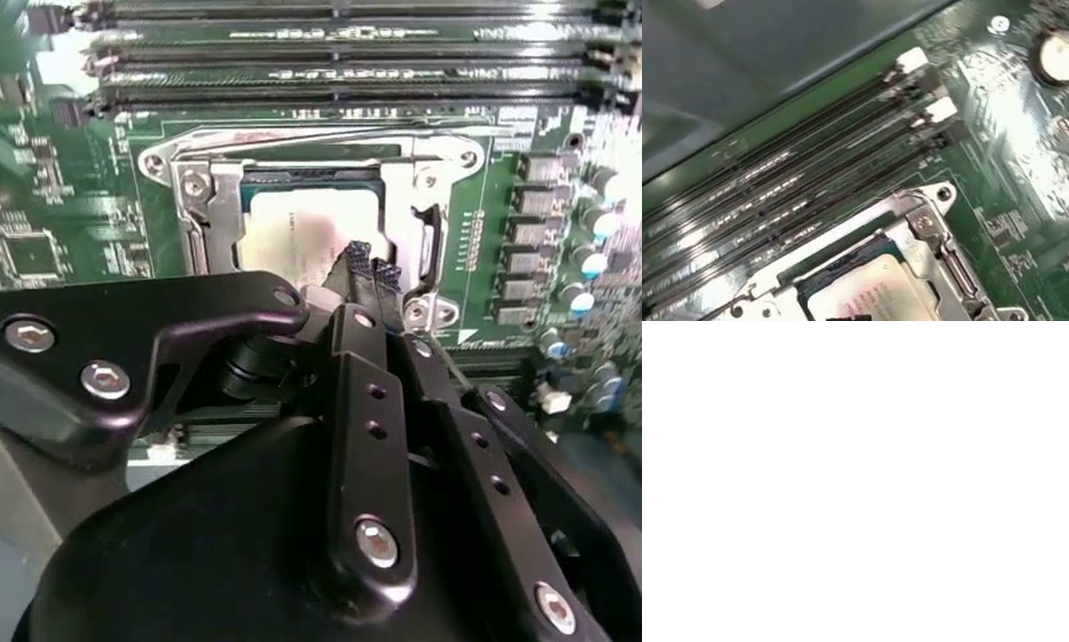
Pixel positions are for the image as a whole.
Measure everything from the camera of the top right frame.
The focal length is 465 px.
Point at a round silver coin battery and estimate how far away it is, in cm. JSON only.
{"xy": [1065, 51], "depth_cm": 17.4}
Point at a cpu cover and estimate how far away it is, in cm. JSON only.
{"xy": [957, 272], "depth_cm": 17.4}
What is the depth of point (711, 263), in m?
0.184
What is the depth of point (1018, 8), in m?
0.181
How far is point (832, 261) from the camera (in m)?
0.180
